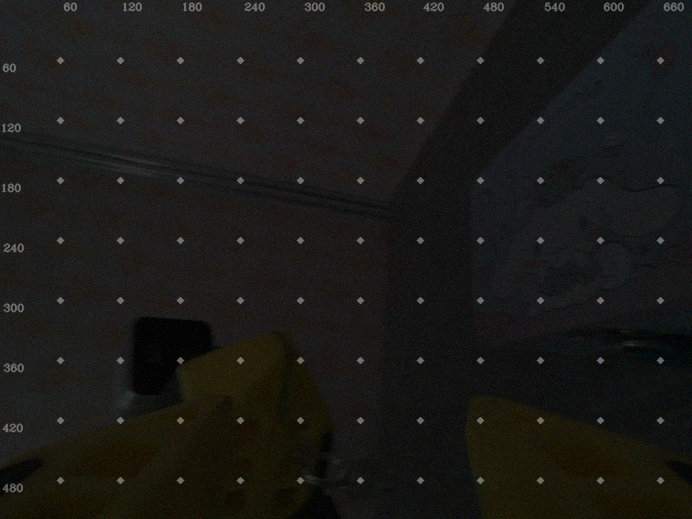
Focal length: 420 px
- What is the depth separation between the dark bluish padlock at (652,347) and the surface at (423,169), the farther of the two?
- Approximately 47.9 centimeters
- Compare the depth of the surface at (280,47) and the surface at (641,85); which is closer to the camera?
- The surface at (641,85)
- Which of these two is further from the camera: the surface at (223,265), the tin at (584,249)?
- The surface at (223,265)
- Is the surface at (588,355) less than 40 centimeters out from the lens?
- Yes
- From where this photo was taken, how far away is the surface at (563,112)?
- Approximately 22.5 centimeters
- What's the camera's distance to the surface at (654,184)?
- Approximately 16.3 centimeters
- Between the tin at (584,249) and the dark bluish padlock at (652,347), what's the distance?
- Approximately 5.9 centimeters
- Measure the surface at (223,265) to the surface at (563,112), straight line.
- Approximately 67.7 centimeters
